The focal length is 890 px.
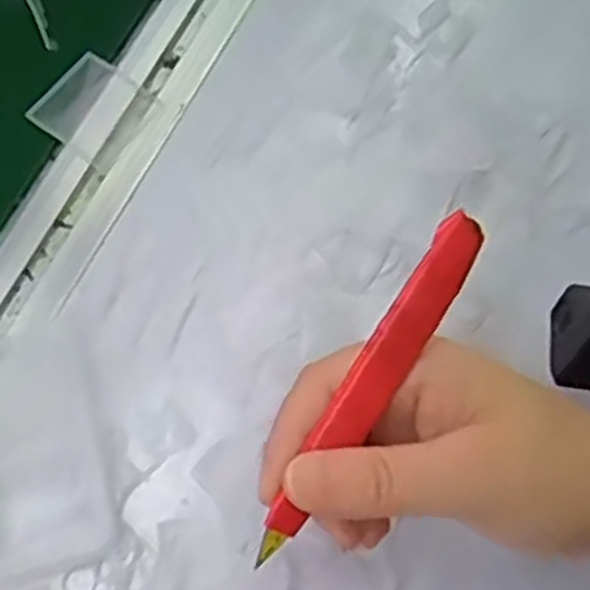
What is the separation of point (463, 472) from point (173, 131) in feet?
0.734

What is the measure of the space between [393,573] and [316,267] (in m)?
0.127

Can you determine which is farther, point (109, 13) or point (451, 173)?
point (109, 13)

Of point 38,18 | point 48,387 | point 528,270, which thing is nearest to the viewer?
point 48,387

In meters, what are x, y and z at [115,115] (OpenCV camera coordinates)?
(-0.084, -0.083, 0.411)

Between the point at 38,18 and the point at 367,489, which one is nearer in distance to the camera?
the point at 367,489

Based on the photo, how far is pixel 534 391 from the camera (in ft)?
0.887

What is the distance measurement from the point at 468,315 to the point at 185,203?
0.432 ft

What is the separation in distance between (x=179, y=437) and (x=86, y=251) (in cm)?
9.3

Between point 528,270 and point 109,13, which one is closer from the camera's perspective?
point 528,270

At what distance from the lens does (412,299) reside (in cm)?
26.1

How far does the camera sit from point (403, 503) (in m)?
0.252

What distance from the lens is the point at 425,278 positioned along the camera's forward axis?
26.1cm

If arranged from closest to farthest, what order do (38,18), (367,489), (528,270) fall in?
(367,489) < (528,270) < (38,18)

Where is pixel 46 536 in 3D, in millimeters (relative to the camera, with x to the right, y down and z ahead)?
(-96, 93, 333)

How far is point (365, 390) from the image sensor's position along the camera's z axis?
25.8 centimetres

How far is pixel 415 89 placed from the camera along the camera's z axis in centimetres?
41.5

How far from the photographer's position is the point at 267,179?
391 millimetres

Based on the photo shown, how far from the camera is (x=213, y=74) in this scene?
421 millimetres

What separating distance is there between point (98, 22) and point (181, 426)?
0.700 ft

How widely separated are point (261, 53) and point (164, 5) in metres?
0.057

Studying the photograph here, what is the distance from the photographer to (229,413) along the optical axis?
354mm

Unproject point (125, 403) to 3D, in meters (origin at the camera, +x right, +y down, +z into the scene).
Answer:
(-0.069, 0.044, 0.357)
